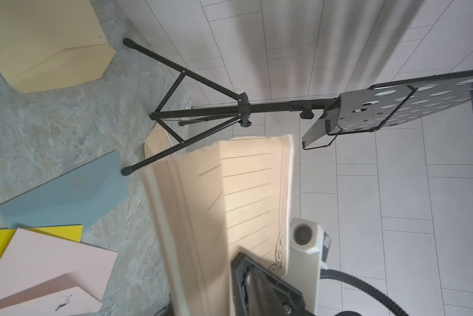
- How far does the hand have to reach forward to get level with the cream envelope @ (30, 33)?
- 29.2 centimeters
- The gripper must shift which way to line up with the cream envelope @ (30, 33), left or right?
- left
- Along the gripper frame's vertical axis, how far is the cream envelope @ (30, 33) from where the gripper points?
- 11.5 centimeters up
